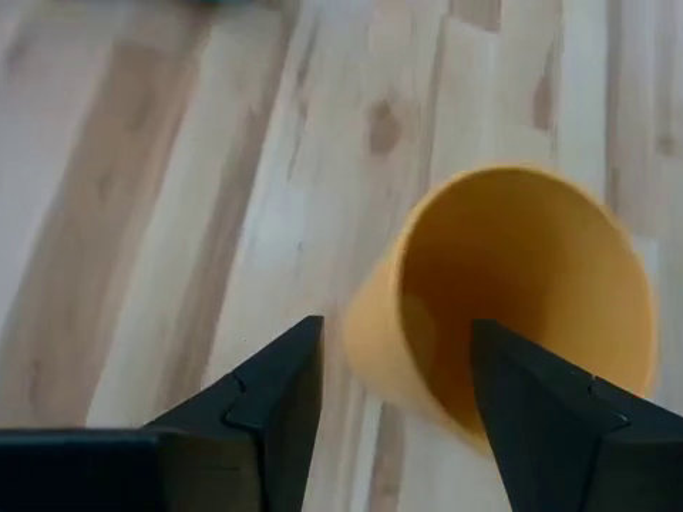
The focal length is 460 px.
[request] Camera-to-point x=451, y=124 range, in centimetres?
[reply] 29.0 centimeters
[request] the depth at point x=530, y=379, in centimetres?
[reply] 7.2 centimeters
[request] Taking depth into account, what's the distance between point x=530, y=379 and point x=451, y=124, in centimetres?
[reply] 24.4 centimeters
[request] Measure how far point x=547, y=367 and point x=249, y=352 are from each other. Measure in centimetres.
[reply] 17.5 centimeters
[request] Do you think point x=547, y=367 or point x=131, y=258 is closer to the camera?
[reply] Point x=547, y=367
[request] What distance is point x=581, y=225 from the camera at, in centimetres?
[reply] 14.8 centimeters
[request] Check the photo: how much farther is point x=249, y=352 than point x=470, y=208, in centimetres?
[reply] 7.5 centimeters
